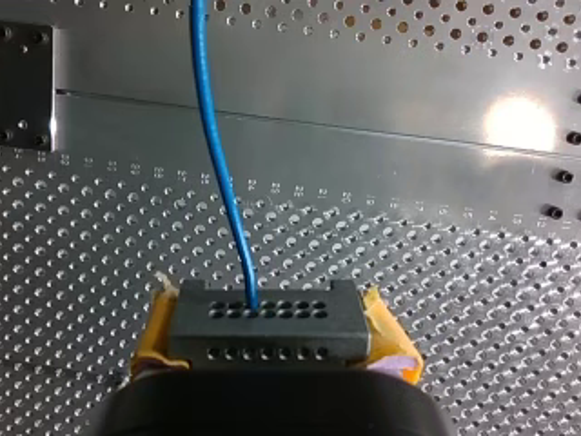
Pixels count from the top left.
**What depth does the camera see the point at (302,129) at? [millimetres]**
approx. 445 mm

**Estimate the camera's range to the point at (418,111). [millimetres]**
approx. 440 mm

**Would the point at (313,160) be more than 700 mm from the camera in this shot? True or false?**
false

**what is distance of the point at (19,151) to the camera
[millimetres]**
approx. 454 mm

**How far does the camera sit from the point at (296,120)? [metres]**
approx. 0.446 m

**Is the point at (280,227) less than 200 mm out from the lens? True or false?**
false

